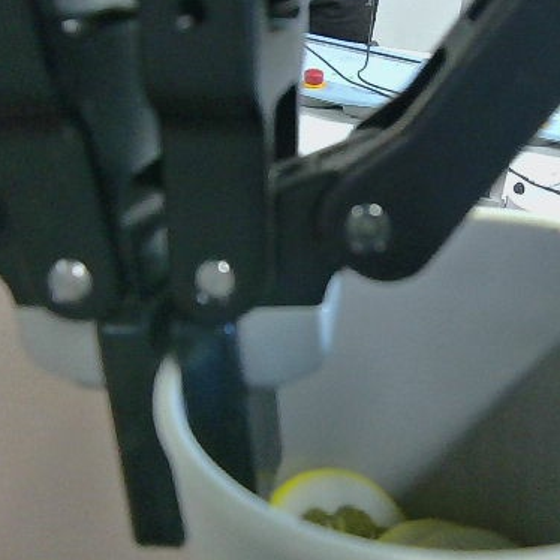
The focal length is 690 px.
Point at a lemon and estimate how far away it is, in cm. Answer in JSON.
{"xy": [421, 532], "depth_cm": 14.7}
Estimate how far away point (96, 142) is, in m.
0.081
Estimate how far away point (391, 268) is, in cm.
8.8
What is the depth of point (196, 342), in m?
0.091
